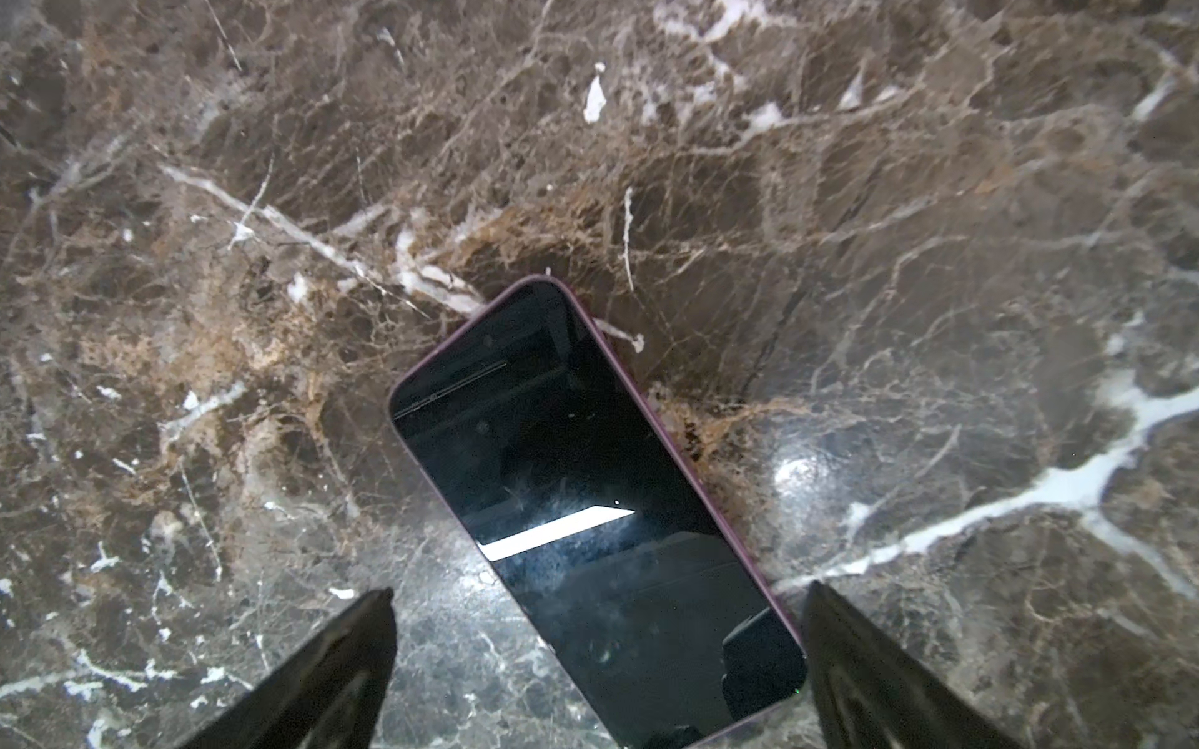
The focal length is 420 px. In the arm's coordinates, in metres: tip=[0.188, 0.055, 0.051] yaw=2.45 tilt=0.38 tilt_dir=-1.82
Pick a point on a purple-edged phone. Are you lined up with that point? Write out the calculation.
Purple-edged phone: at (585, 507)
Spot straight below the gripper: (614, 529)
Error right in the image: about -0.009 m
Error up in the image: about 0.007 m
Image right, in the arm's axes = (cos(yaw), sin(yaw)) = (cos(2.45), sin(2.45)) = (-0.770, 0.638)
Image up, in the arm's axes = (-sin(yaw), cos(yaw)) = (-0.638, -0.770)
Move = error right * image right + error up * image up = -0.009 * (-0.770, 0.638) + 0.007 * (-0.638, -0.770) = (0.002, -0.011) m
New position = tip + move = (0.188, 0.055) + (0.002, -0.011) = (0.190, 0.044) m
Length of the move = sqrt(0.002^2 + (-0.011)^2) = 0.011 m
Lined up (within 0.02 m)? 0.011 < 0.02, so yes
